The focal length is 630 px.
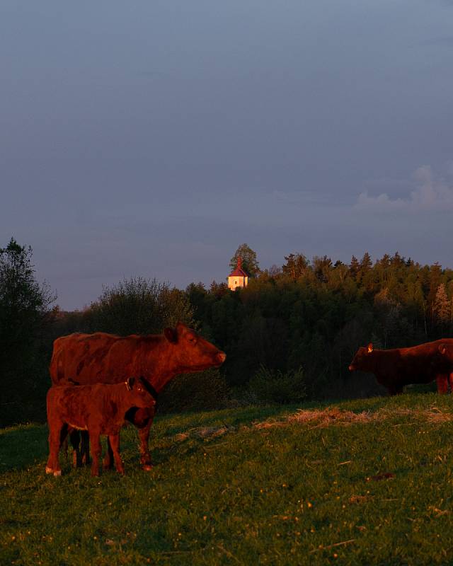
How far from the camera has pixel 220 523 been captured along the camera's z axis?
8430 millimetres

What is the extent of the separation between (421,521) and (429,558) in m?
0.91

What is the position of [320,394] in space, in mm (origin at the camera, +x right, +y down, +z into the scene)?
(11171, 13180, 74125)

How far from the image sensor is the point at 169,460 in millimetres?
12641

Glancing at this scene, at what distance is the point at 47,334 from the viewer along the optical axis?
184 feet

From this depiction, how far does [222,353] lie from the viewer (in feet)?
41.9

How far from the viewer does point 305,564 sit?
6852 millimetres

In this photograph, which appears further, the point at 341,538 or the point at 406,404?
the point at 406,404

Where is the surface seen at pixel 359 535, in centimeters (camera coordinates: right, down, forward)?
(157, 299, 742)

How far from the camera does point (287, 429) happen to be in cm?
1472

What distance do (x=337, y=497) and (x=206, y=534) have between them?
1907mm

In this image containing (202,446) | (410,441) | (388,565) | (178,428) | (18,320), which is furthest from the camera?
(18,320)

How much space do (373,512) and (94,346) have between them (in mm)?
8079

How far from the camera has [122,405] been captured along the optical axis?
39.1 feet

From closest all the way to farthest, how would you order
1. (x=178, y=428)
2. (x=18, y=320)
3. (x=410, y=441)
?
(x=410, y=441), (x=178, y=428), (x=18, y=320)

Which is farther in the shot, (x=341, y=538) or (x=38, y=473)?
(x=38, y=473)

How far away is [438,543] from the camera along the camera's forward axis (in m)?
7.00

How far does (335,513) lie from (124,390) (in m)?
5.13

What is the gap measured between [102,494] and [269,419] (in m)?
6.96

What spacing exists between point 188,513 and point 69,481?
3943mm

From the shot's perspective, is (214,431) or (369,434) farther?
(214,431)

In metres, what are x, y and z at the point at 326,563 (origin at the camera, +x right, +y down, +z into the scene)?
(1.09, 3.05, 6.82)

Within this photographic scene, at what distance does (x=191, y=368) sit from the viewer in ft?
43.2
